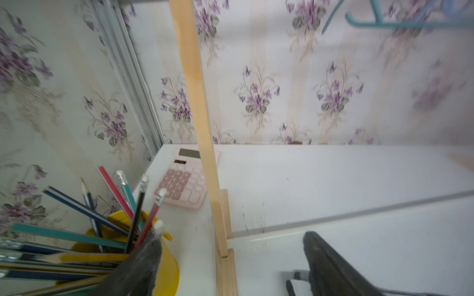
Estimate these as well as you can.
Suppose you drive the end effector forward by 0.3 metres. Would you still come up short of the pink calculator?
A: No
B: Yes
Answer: A
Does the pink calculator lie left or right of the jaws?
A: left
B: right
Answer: A
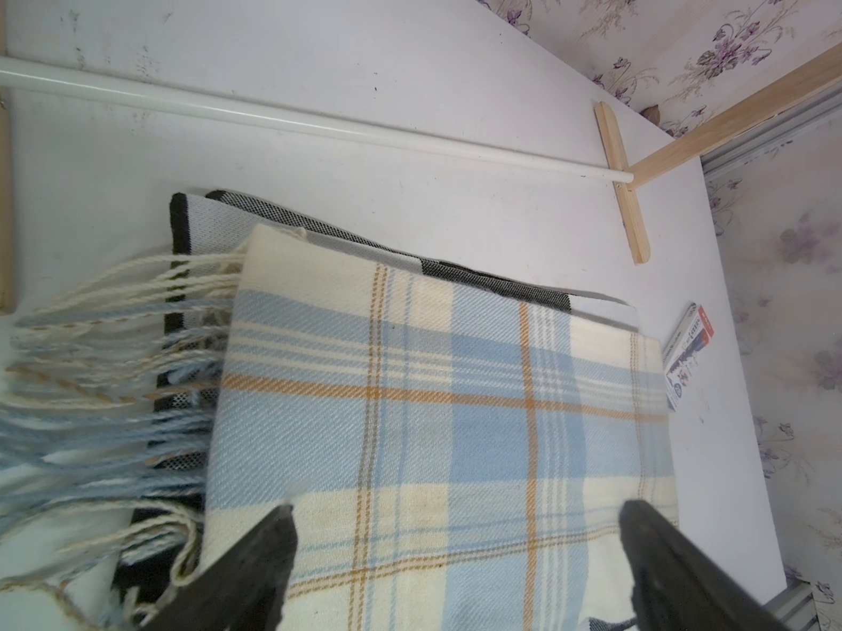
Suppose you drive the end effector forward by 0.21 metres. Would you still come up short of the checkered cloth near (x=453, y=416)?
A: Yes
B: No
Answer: B
